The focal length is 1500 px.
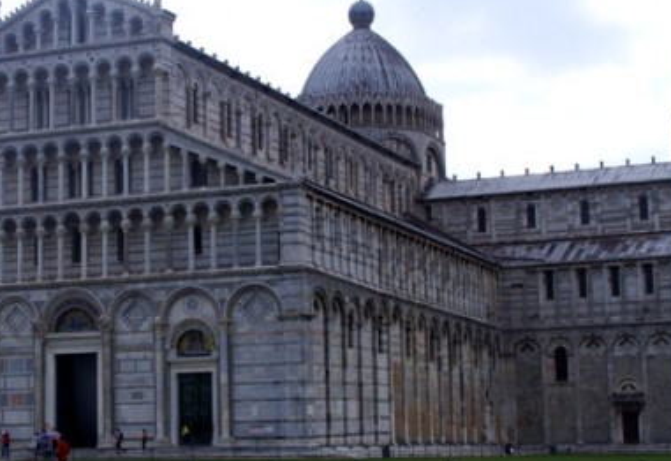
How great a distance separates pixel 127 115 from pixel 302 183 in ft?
31.5

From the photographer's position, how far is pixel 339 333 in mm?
67977

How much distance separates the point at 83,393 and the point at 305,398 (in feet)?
38.8

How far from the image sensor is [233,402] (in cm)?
6538

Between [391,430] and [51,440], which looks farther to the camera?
[391,430]

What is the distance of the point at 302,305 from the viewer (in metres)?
64.2

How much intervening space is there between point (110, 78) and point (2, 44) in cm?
614

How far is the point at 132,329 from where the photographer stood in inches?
2675

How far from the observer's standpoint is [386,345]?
74.9 meters

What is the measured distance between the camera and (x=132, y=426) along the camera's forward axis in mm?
67157

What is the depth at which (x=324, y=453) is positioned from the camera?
211 ft

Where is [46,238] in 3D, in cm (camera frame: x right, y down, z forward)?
(-1363, 38, 6997)

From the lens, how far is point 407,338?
258 feet

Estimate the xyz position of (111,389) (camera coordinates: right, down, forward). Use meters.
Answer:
(-10.19, 7.27, 67.77)

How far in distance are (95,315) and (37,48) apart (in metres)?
13.0

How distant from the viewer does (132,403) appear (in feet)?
221

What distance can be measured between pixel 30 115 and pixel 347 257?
649 inches

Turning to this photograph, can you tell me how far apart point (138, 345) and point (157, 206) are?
640 centimetres

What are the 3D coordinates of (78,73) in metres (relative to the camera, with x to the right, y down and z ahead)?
(-11.99, -7.36, 69.23)
